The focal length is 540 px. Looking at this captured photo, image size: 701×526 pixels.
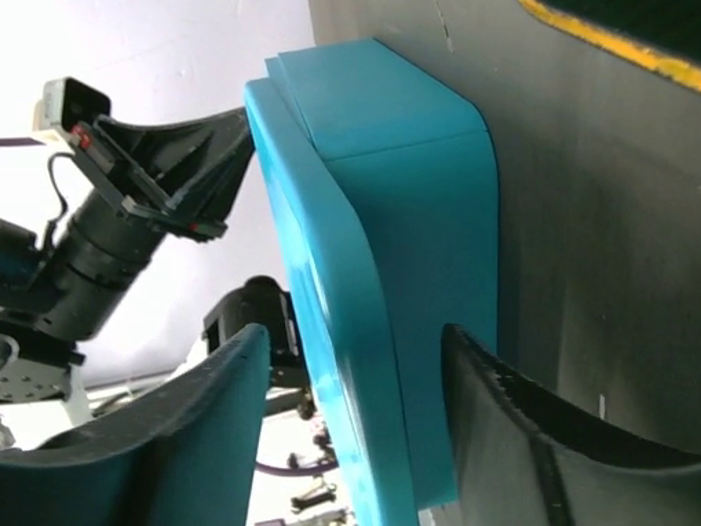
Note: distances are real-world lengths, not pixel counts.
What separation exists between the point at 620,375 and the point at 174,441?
9.2 centimetres

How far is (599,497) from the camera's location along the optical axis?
0.051 m

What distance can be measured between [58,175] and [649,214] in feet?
2.470

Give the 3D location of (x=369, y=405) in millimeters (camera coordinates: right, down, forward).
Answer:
(5, 34, 130)

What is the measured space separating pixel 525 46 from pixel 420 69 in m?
0.091

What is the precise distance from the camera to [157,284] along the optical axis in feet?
2.628

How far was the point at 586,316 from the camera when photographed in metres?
0.125

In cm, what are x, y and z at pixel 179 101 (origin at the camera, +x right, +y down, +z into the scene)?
(-21.3, -20.2, 67.9)

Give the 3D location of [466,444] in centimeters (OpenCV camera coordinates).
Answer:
(2.4, 3.8, 11.3)

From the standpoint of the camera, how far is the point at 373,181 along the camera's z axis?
156 millimetres

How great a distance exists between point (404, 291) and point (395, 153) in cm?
4.4

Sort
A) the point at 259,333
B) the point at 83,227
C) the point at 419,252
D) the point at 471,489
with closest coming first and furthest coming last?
the point at 471,489, the point at 259,333, the point at 419,252, the point at 83,227

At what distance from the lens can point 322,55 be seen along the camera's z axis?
257 mm

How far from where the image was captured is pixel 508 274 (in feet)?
0.556

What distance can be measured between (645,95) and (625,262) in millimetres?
33

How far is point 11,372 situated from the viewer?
386 millimetres

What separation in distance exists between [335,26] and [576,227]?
349 millimetres

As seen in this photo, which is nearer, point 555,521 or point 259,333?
point 555,521

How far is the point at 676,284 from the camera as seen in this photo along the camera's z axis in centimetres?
9.0

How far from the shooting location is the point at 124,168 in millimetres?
348

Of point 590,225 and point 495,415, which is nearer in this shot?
point 495,415

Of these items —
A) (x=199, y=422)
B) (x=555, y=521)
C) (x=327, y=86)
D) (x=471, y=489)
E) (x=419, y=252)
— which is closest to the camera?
(x=555, y=521)

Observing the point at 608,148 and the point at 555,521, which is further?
the point at 608,148
